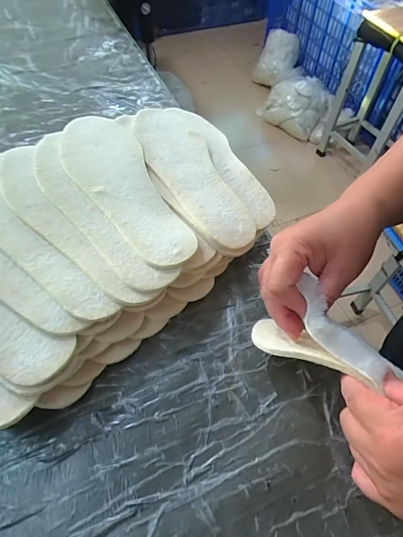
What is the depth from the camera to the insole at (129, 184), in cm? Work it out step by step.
Edges: (72, 122), (190, 258)
True size parallel to the image plane ≈ 19.6 cm
Size in the image = √((190 - 72)² + (258 - 122)²) = 180 px
Focal length ≈ 350 px
Distance from the camera = focal length · true size / size in the image = 350 · 19.6 / 180 = 38.1 cm
